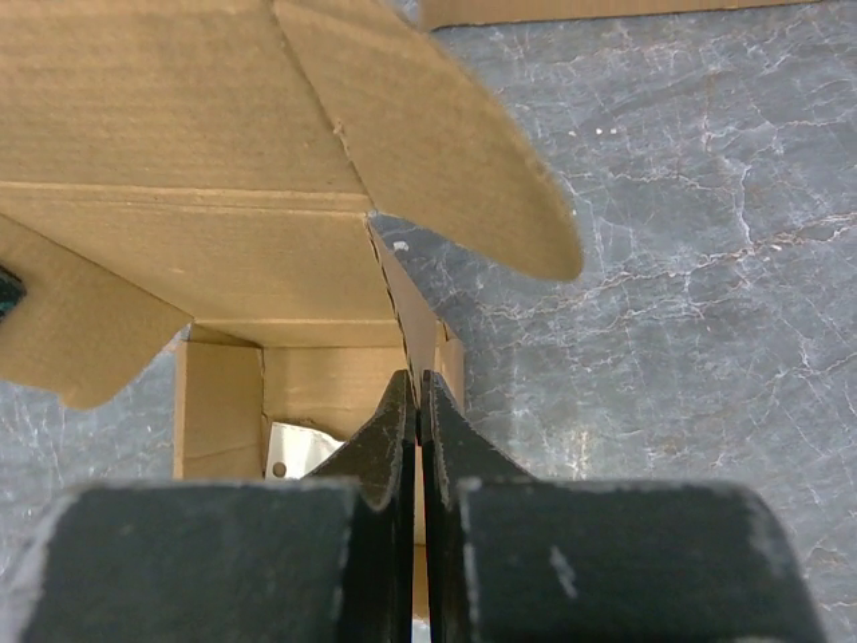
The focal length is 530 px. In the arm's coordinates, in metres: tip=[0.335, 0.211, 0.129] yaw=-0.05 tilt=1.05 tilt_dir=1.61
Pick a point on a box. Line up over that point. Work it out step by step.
Box: at (204, 150)
Going straight down, the gripper lands at: (455, 394)
Gap right in the image ≈ -0.028 m
Gap up in the image ≈ 0.040 m
Image right, in the arm's axes = (cos(yaw), sin(yaw)) = (cos(-0.05), sin(-0.05)) = (0.999, -0.050)
Image up, in the arm's axes = (-sin(yaw), cos(yaw)) = (0.050, 0.999)
Move = gap right × image right + gap up × image up = -0.028 × (0.999, -0.050) + 0.040 × (0.050, 0.999) = (-0.026, 0.041) m
New position = tip + move = (0.335, 0.211) + (-0.026, 0.041) = (0.309, 0.252) m
Length of the move = √((-0.026)² + 0.041²) = 0.049 m
Lined up to begin with (within 0.02 m)? 0.049 ≥ 0.02, so no
